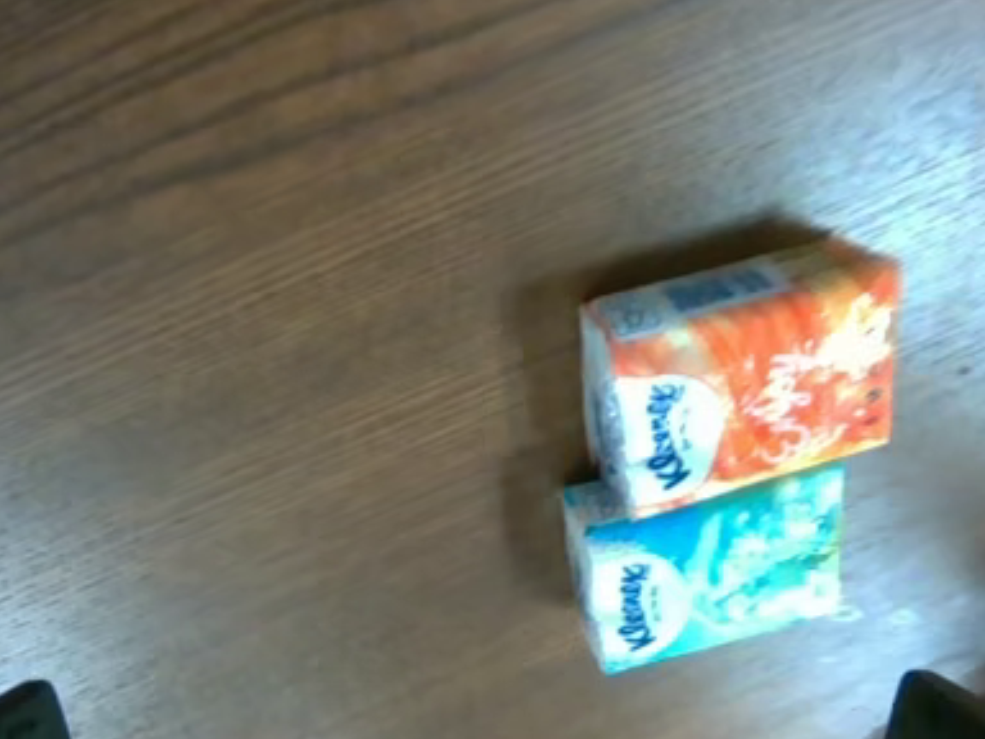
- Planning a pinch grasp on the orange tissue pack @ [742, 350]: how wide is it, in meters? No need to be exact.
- Approximately 0.05 m.
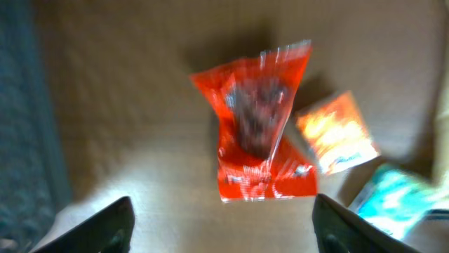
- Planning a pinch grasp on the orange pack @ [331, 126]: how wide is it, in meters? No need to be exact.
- Approximately 0.05 m.
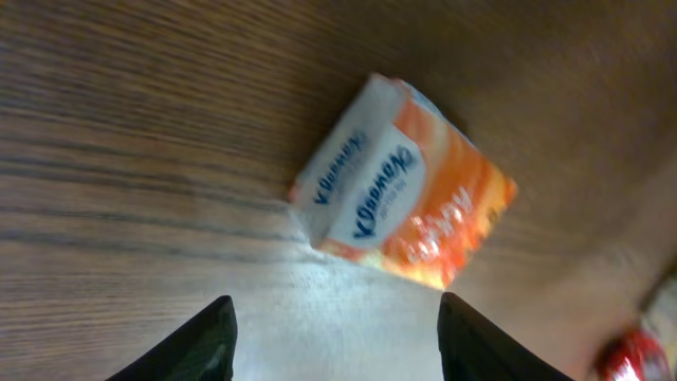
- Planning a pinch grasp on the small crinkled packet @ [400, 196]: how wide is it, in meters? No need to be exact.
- Approximately 0.05 m.
